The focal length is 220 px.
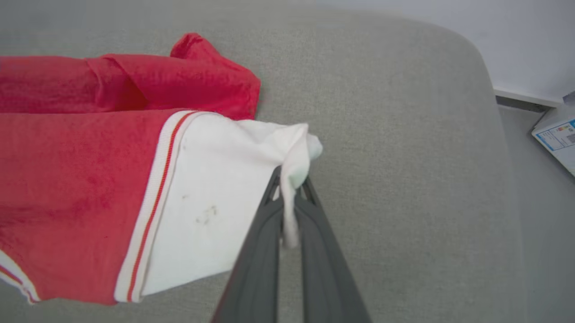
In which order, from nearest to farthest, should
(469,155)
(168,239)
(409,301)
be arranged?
(168,239) → (409,301) → (469,155)

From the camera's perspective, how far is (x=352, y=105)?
0.877 ft

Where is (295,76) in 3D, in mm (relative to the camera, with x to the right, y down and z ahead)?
(11, -103, 276)

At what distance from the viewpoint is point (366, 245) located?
218 mm

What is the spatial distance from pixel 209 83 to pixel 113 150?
115mm

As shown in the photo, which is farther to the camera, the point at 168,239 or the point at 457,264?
the point at 457,264

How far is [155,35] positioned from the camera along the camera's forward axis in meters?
0.29

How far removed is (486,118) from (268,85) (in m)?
0.29

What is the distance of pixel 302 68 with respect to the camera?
0.28 metres

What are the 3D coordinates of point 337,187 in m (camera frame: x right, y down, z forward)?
(0.053, 0.030, 0.233)

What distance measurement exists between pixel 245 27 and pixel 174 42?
98 mm

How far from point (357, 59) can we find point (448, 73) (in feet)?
0.44

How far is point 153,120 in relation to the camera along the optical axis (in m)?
0.14

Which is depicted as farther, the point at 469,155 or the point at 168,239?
the point at 469,155

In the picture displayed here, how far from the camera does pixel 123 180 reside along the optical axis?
13.7cm

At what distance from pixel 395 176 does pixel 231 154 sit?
19.1cm

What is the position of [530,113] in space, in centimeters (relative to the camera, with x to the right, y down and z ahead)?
(80.4, -14.8, 68.6)

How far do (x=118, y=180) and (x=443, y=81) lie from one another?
37.9cm

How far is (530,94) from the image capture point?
64.7 cm

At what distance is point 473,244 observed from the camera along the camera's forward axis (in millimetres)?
227

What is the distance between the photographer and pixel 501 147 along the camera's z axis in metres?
0.28

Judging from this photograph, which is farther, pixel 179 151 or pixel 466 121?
pixel 466 121

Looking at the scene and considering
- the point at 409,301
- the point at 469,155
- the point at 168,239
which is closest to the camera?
the point at 168,239
